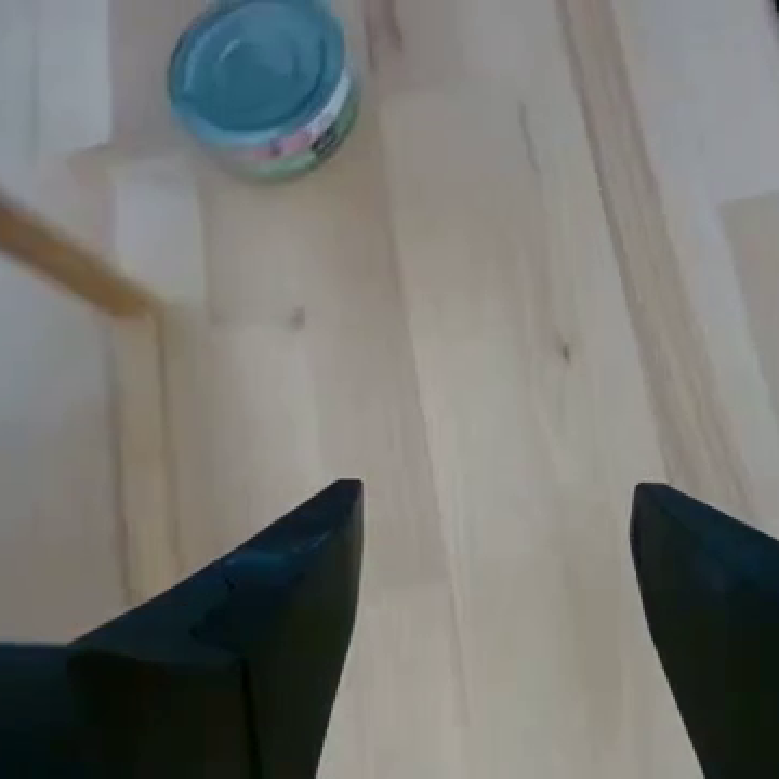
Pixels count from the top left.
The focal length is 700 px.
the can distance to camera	31.4 cm
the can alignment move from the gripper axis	8.2 cm to the left / 8.1 cm up
